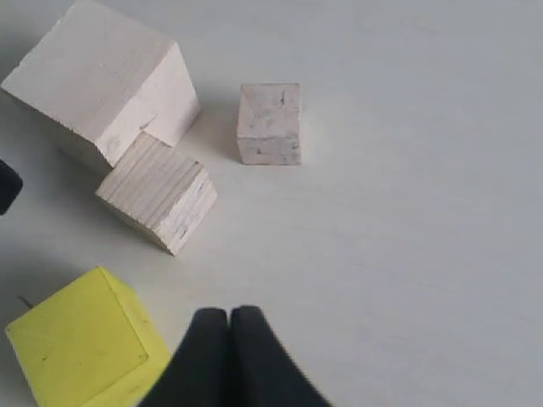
My fingers reach the large pale wooden cube @ 109,80 once I move 6.5 centimetres to the left, 1.7 centimetres up and 23.9 centimetres forward.
To center the yellow cube @ 90,352 on the tool axis, the gripper moves 6.7 centimetres to the left and 10.8 centimetres down.
The off-center distance of the small pale wooden cube @ 268,130 from the gripper centerline is 3.0 centimetres to the right.
